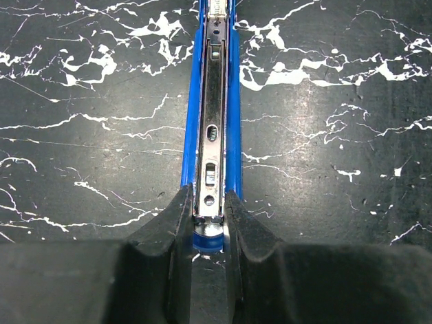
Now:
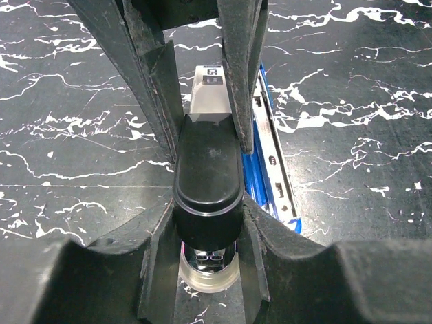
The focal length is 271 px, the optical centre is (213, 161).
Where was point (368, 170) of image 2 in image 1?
[341, 147]
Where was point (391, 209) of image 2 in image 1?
[354, 197]
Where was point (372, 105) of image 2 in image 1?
[374, 58]
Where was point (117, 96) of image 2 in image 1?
[51, 26]
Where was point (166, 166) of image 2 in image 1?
[102, 123]
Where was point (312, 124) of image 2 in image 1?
[287, 80]
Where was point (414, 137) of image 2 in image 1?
[416, 109]
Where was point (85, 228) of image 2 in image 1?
[15, 186]
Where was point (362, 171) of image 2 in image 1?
[334, 148]
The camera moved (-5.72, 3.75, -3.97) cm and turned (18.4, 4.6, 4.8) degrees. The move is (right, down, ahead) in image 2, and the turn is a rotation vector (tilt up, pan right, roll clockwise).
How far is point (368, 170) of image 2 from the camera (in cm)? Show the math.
Match in image 1: (341, 147)
Lens distortion: small
With the camera's turn undone = (341, 147) rotated by (-18.4, -4.6, -4.8) degrees = (321, 225)
Parallax in y = 225 - 170 = 55 px
Pixels from centre = 225 - 161 = 64 px
Depth = (focal length * move down - pixels from centre * move ahead) / parallax = (271 * 3.75 - 64 * (-3.97)) / 55 = (1016.25 - (-254.08)) / 55 = 1270.33 / 55 = 23.1 cm
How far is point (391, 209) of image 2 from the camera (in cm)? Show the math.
Match in image 1: (354, 197)
Lens distortion: small
With the camera's turn undone = (354, 197) rotated by (-18.4, -4.6, -4.8) degrees = (345, 277)
Parallax in y = 277 - 209 = 68 px
Pixels from centre = 277 - 161 = 116 px
Depth = (focal length * move down - pixels from centre * move ahead) / parallax = (271 * 3.75 - 116 * (-3.97)) / 68 = (1016.25 - (-460.52)) / 68 = 1476.77 / 68 = 21.7 cm
